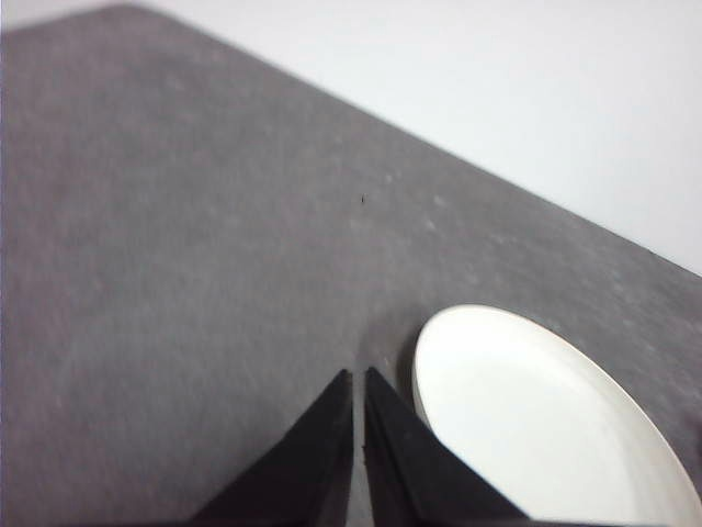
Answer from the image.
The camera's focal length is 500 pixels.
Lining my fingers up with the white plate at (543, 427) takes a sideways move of 11.9 centimeters right.
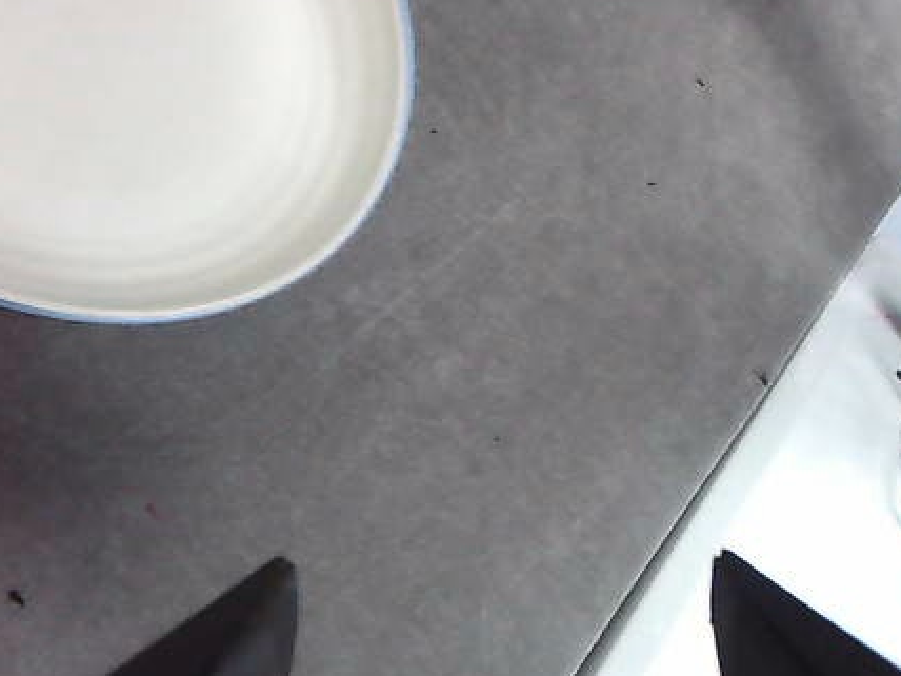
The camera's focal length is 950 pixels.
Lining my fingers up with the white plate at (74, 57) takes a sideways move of 13.5 centimeters left.
